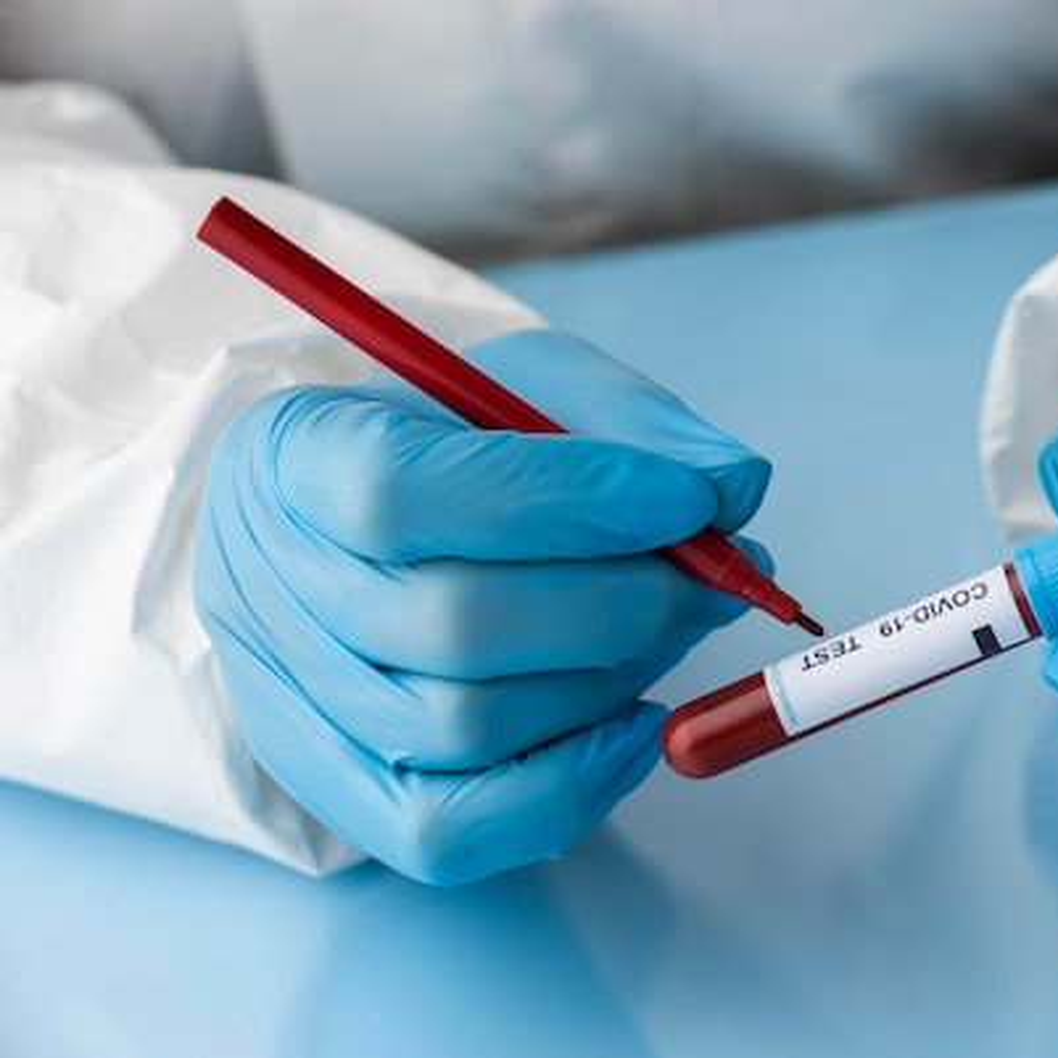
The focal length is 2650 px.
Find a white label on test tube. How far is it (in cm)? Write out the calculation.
Position in the image: (898, 653)
Edge pixels: (774, 703), (1014, 602)
Span in the image = √((1014 - 774)² + (703 - 602)²) = 260 px
True span ≈ 4.5 cm
Depth = focal length × true span / span in the image = 2650 × 4.5 / 260 = 45.9 cm
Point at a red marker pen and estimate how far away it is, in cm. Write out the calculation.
Position in the image: (449, 378)
Edge pixels: (207, 215), (824, 631)
Span in the image = √((824 - 207)² + (631 - 215)²) = 744 px
True span ≈ 13.2 cm
Depth = focal length × true span / span in the image = 2650 × 13.2 / 744 = 47.0 cm
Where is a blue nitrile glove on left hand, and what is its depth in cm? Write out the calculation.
Position in the image: (460, 600)
Edge pixels: (254, 753), (708, 426)
Span in the image = √((708 - 254)² + (753 - 426)²) = 560 px
True span ≈ 9.7 cm
Depth = focal length × true span / span in the image = 2650 × 9.7 / 560 = 45.9 cm
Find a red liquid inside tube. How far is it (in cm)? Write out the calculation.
Position in the image: (758, 716)
Edge pixels: (663, 753), (1032, 616)
Span in the image = √((1032 - 663)² + (753 - 616)²) = 394 px
True span ≈ 6.8 cm
Depth = focal length × true span / span in the image = 2650 × 6.8 / 394 = 45.7 cm
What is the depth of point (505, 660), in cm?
45.2
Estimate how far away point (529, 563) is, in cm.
45.8
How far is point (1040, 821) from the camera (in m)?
0.497
